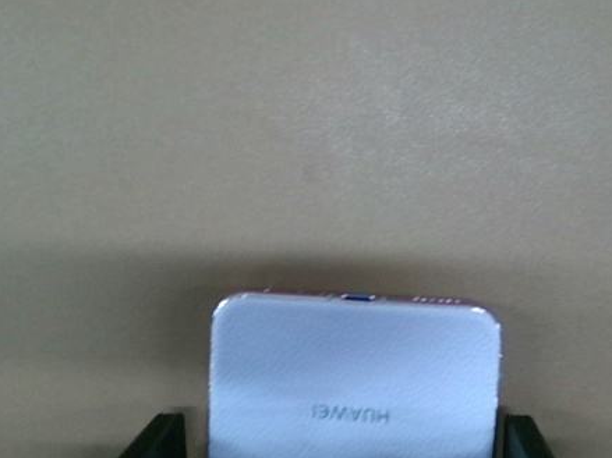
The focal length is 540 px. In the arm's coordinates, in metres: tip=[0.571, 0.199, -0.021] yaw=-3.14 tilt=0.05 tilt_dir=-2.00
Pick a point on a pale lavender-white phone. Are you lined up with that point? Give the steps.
Pale lavender-white phone: at (354, 421)
Going straight down, the gripper lands at: (345, 427)
Gap right in the image ≈ 0.004 m
Gap up in the image ≈ 0.014 m
Image right, in the arm's axes = (cos(yaw), sin(yaw)) = (cos(-3.14), sin(-3.14)) = (-1.000, -0.002)
Image up, in the arm's axes = (-sin(yaw), cos(yaw)) = (0.002, -1.000)
Move = gap right × image right + gap up × image up = 0.004 × (-1.000, -0.002) + 0.014 × (0.002, -1.000) = (-0.004, -0.014) m
Goal = tip + move = (0.571, 0.199) + (-0.004, -0.014) = (0.567, 0.185) m
Length of the move = √((-0.004)² + (-0.014)²) = 0.015 m
Lined up (within 0.02 m)? 0.015 < 0.02, so yes
